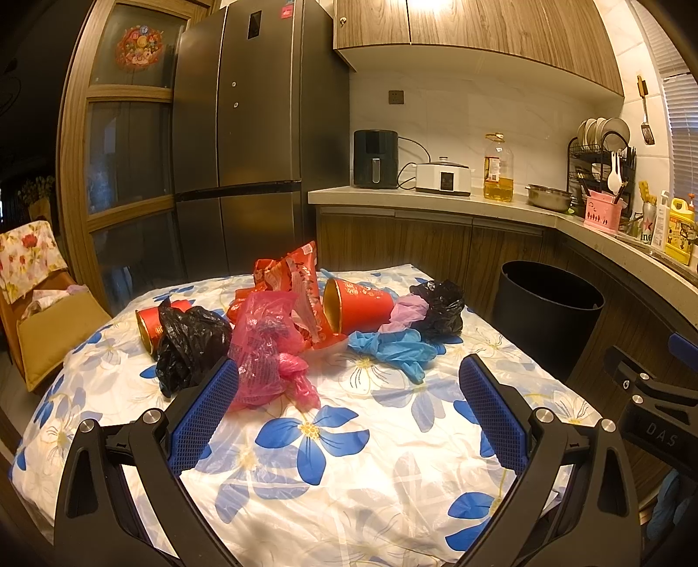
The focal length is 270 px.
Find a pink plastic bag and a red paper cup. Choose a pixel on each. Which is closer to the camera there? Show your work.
Pink plastic bag: at (265, 333), depth ≈ 24.3 cm
Red paper cup: at (352, 308), depth ≈ 33.5 cm
Compare the depths: 24.3 < 33.5
Answer: pink plastic bag
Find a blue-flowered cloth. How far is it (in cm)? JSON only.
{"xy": [388, 475], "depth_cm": 18.6}
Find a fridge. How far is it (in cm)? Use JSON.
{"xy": [260, 111], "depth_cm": 81.3}
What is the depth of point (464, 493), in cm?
15.9
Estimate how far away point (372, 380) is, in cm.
29.6
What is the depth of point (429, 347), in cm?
30.2
